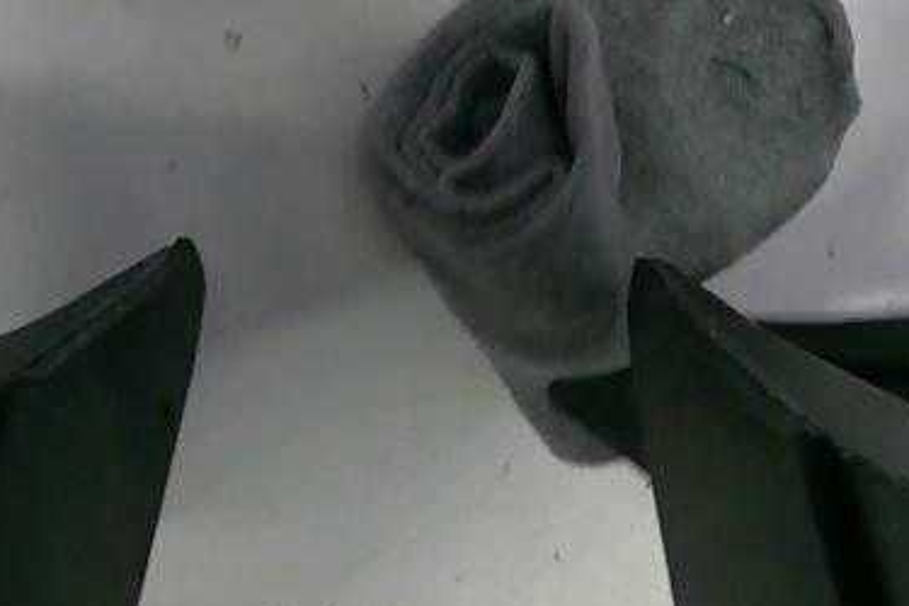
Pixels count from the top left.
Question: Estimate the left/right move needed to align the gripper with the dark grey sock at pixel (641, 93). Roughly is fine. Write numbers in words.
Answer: right by four centimetres

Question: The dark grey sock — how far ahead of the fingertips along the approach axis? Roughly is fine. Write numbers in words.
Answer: four centimetres

